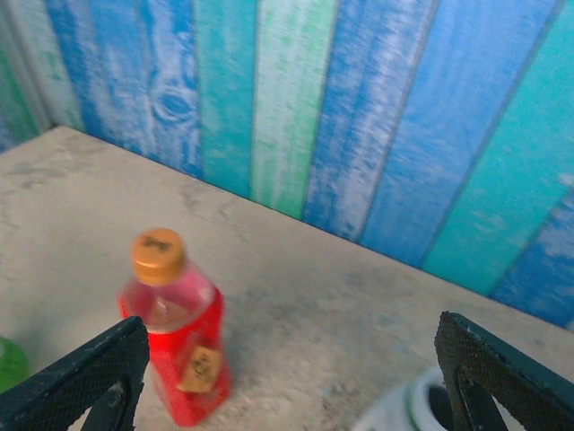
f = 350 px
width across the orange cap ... 2.9 centimeters
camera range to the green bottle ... 32.3 centimeters
